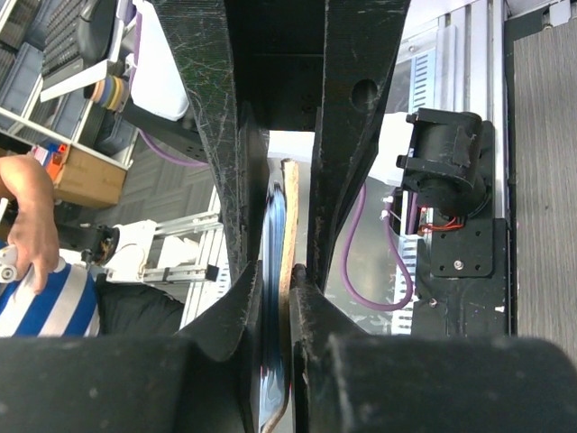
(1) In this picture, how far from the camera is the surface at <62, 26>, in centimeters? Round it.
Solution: 63
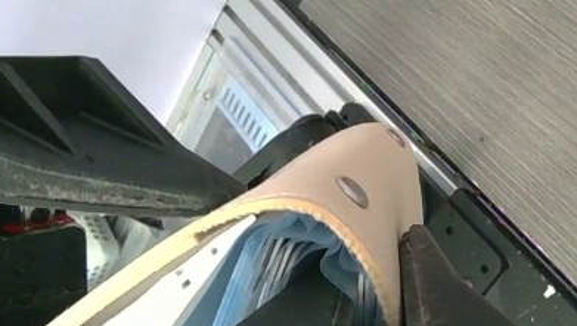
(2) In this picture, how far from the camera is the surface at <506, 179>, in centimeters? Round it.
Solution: 44
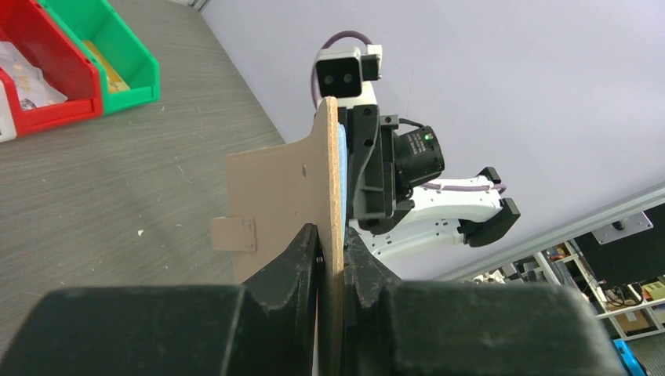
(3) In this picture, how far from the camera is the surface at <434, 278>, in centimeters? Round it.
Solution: 92
